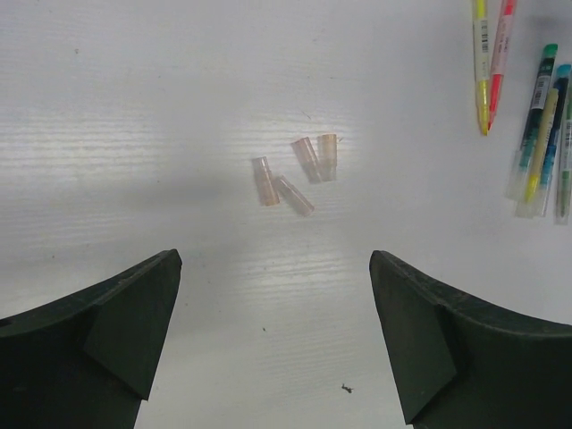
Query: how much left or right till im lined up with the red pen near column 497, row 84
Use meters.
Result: I need to move sideways to line up with the red pen near column 497, row 84, and the move is 0.181 m to the right.
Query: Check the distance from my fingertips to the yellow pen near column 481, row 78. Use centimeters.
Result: The gap between the jaw tips and the yellow pen near column 481, row 78 is about 25.1 cm.
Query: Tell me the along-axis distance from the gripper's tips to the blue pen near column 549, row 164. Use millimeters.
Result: The remaining forward travel before the fingers are even with the blue pen near column 549, row 164 is 155 mm.
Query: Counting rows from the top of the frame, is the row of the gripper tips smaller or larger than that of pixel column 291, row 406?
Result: The row number is smaller for the gripper tips.
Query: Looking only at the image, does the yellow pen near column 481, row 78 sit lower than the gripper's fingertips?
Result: No.
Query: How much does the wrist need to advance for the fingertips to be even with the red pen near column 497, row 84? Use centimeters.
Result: In the pointing direction, the distance still to close between the jaws and the red pen near column 497, row 84 is 18.8 cm.
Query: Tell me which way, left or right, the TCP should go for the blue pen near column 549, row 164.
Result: To reach the blue pen near column 549, row 164, the hand has to go right.
